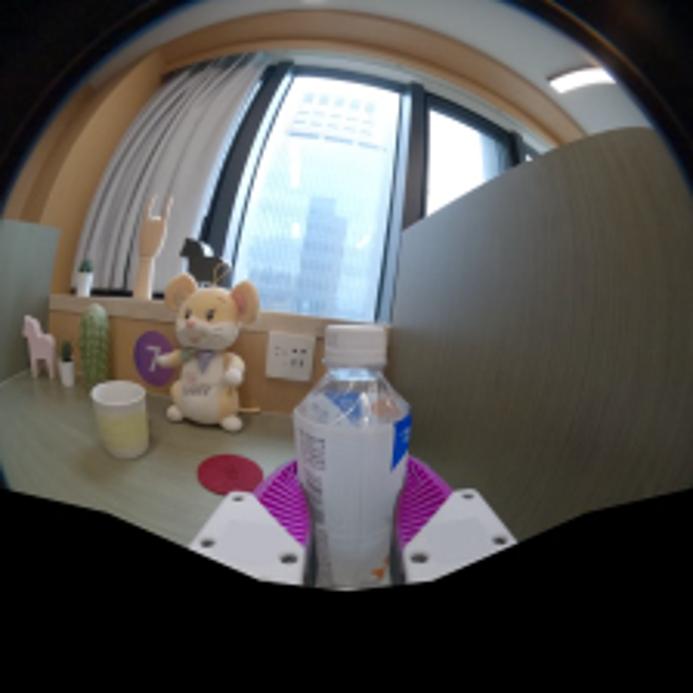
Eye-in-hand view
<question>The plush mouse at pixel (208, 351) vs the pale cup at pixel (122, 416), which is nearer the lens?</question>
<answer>pale cup</answer>
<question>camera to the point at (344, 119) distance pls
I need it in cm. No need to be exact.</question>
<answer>105</answer>
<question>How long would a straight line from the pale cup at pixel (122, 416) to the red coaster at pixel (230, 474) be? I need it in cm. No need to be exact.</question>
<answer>16</answer>
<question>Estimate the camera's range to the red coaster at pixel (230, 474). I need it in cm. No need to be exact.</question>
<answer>30</answer>
